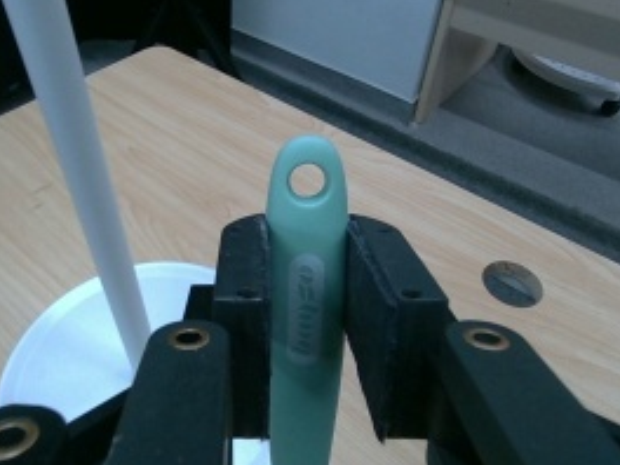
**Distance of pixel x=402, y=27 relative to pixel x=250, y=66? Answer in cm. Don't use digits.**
Sixty centimetres.

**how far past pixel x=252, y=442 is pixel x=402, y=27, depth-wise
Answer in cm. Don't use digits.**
One hundred sixteen centimetres.

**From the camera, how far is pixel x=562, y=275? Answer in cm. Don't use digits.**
Forty-six centimetres.

